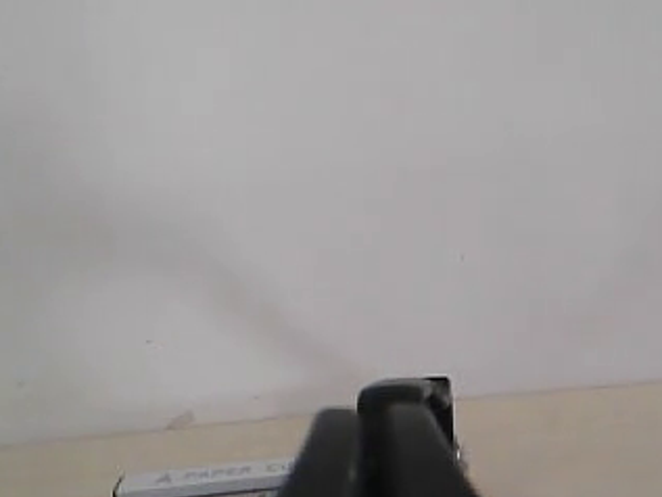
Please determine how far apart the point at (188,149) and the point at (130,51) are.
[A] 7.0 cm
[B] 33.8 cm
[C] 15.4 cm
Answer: [A] 7.0 cm
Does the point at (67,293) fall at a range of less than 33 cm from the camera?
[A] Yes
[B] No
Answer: [B] No
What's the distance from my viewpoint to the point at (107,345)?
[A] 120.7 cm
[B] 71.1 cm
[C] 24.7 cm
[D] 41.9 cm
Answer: [B] 71.1 cm
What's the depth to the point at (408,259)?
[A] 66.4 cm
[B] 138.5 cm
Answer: [A] 66.4 cm
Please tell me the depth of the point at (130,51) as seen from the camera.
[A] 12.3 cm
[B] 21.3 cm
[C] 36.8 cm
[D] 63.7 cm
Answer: [D] 63.7 cm
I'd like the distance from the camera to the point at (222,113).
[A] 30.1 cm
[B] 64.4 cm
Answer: [B] 64.4 cm
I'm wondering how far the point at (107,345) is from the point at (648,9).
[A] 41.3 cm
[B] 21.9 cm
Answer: [A] 41.3 cm
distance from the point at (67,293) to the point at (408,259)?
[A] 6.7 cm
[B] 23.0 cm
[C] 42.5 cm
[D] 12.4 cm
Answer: [B] 23.0 cm
